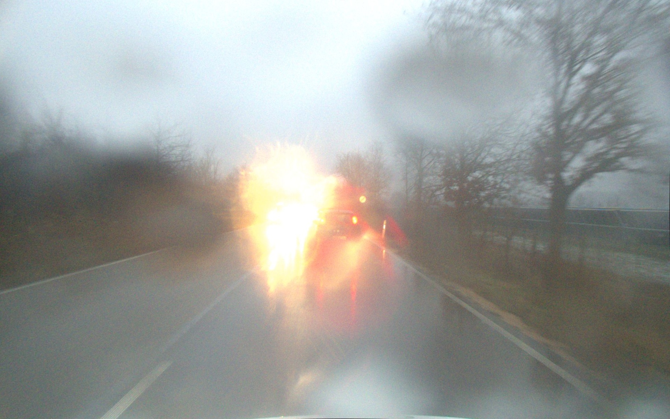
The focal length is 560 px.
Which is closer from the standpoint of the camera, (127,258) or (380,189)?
(127,258)

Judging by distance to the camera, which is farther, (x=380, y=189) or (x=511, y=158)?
(x=380, y=189)

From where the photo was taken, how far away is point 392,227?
29.3 meters

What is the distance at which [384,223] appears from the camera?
2918 centimetres

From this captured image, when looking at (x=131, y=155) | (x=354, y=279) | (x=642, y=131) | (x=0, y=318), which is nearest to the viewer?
(x=0, y=318)

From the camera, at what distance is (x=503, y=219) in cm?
2247

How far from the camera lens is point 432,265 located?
50.8 feet

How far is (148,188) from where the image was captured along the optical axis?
33.6 metres

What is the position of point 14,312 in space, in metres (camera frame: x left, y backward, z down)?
(4.63, -8.01, 1.44)

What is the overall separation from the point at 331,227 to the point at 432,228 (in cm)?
1767

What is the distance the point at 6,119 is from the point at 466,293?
15969 mm

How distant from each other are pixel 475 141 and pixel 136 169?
738 inches

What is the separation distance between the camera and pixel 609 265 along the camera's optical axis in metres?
23.4

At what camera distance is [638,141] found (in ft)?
48.2

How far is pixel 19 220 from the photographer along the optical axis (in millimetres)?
18403

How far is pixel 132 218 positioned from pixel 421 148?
19.5 meters

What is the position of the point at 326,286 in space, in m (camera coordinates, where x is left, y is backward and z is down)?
(0.48, -19.13, 2.60)

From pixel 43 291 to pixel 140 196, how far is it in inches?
857

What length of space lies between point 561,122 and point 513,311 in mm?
7077

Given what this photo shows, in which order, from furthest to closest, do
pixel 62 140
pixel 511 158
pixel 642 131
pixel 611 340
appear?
pixel 511 158 > pixel 62 140 > pixel 642 131 > pixel 611 340

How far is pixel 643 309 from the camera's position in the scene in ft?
40.9

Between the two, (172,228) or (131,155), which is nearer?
(131,155)

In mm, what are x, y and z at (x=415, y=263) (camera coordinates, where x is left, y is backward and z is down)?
(-2181, -16503, 1603)
